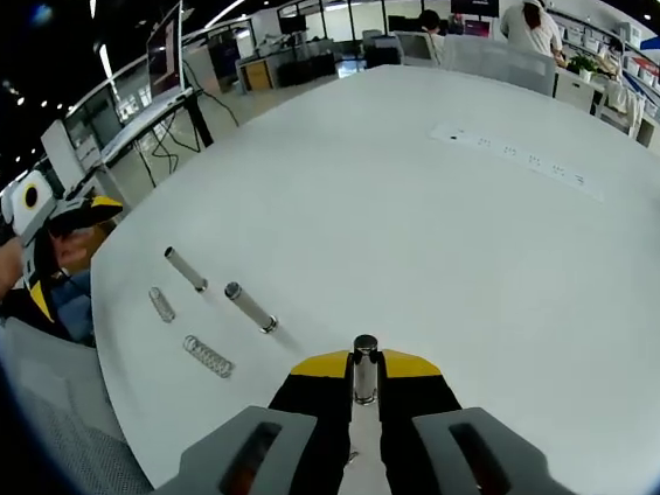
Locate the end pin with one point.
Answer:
(366, 349)

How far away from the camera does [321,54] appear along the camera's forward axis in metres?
3.870

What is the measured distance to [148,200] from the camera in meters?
0.426

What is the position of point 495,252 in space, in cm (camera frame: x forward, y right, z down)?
(18.5, 14.7, 0.5)

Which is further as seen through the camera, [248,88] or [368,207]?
[248,88]

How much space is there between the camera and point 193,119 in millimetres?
651

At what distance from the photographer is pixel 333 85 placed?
660 mm

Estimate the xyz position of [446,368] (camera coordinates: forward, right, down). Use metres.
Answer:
(0.139, 0.076, 0.082)

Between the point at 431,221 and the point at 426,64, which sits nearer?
the point at 431,221

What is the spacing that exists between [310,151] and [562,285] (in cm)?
37.6

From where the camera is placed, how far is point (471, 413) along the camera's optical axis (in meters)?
0.048

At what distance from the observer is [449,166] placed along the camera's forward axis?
0.278 meters

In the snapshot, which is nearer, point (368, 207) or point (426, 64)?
point (368, 207)

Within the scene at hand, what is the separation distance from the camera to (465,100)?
444mm

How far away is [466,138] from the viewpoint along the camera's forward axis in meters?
0.322

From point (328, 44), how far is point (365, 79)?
4698mm

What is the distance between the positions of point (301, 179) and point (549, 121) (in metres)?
0.583

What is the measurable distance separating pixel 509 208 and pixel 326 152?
0.870 ft
